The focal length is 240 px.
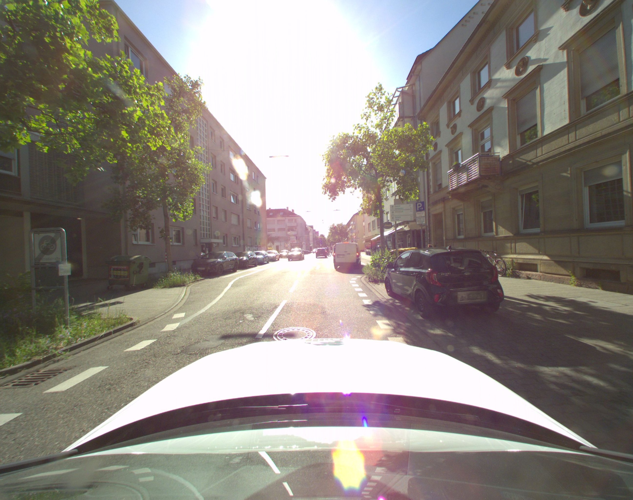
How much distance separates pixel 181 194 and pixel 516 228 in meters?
14.3

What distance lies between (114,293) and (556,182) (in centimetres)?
1643

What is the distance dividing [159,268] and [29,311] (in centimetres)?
1265

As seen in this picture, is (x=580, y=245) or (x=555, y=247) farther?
(x=555, y=247)

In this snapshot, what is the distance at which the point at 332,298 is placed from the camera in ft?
24.1

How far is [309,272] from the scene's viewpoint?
15.6 metres

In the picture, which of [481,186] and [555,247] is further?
[481,186]

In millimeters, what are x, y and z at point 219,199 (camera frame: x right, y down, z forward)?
(-11244, -5435, 26336)

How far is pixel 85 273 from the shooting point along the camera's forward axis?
1344cm

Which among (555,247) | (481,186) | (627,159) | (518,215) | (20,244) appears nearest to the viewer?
(627,159)

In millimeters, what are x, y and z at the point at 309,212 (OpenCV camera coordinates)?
(-2155, -6496, 42688)

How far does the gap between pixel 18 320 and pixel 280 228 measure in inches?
2980

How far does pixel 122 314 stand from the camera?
18.7ft

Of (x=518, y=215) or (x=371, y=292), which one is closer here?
(x=371, y=292)

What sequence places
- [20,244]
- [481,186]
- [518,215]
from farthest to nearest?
1. [20,244]
2. [481,186]
3. [518,215]

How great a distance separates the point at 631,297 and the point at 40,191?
72.6ft

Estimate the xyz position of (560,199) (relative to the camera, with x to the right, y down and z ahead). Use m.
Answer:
(7.62, -1.53, 7.54)

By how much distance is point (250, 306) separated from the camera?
6.61 meters

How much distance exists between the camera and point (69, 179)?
6.15 m

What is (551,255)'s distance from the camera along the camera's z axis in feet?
25.8

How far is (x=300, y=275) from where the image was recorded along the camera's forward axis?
1383 cm

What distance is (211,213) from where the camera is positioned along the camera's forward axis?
24.3 meters

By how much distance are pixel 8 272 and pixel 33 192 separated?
32.1 feet
